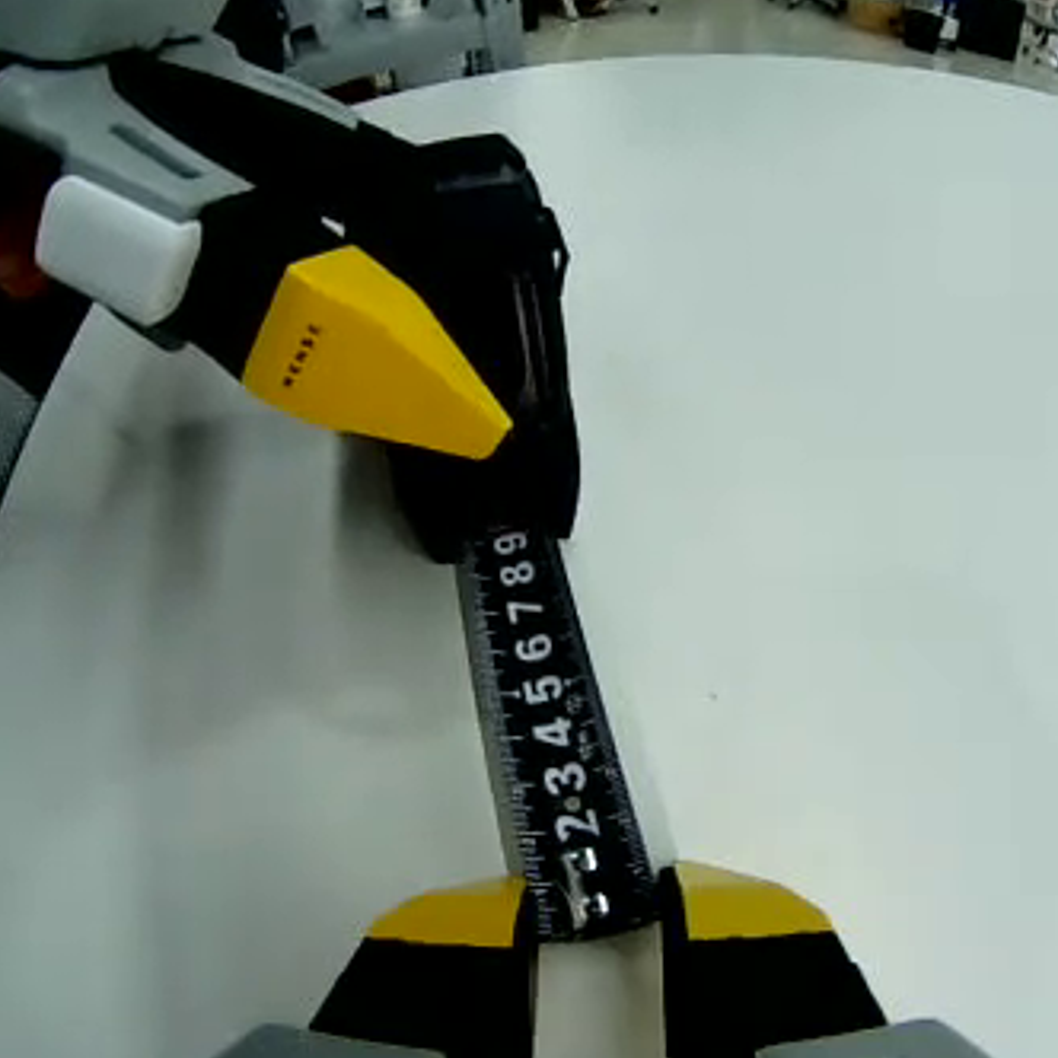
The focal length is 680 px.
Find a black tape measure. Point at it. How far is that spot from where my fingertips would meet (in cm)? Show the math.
Where the fingertips would meet: pixel (595, 864), depth ≈ 12.5 cm
Black tape measure: pixel (562, 791), depth ≈ 12.2 cm
Forward = object depth − fingertip depth = 12.2 − 12.5 = -0.3 cm
Right of the fingertips ≈ -0.7 cm
Down from the fingertips ≈ -1.7 cm
Total distance = √(forward² + right² + down²) = √((-0.3)² + (-0.7)² + (-1.7)²) = 1.9 cm
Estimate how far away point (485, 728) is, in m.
0.143
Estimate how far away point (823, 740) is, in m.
0.139
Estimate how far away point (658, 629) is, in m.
0.158
